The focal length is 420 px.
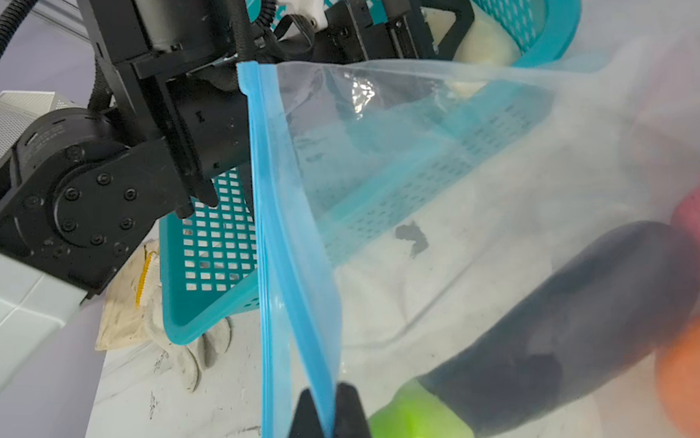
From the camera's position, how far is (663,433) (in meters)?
0.224

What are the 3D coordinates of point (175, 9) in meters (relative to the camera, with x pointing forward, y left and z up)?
(0.178, 0.080, 0.090)

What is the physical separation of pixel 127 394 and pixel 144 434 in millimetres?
71

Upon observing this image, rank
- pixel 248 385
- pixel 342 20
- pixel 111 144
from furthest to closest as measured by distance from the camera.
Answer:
pixel 248 385
pixel 342 20
pixel 111 144

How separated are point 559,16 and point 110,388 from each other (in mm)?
680

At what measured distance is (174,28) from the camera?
0.594 feet

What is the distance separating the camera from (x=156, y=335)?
1.700ft

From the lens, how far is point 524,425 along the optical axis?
26.2cm

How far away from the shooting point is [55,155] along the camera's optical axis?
169mm

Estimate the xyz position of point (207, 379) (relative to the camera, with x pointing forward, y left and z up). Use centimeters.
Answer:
(46.4, 15.5, -15.8)

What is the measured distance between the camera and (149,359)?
554mm

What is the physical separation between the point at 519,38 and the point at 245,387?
1.216 feet

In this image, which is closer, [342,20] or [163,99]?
[163,99]

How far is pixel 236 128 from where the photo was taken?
216 millimetres

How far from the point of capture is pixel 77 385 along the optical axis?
2.158 feet

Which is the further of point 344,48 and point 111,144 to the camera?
point 344,48

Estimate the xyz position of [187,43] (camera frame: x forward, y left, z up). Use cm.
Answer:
(18.6, 7.7, 7.8)

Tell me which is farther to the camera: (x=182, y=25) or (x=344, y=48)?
(x=344, y=48)

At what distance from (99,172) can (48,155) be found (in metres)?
0.021

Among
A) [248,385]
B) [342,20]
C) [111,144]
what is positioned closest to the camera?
[111,144]

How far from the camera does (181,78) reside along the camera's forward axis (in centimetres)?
20.1

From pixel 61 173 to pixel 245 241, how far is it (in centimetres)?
25.1

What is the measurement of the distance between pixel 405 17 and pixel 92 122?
172 mm
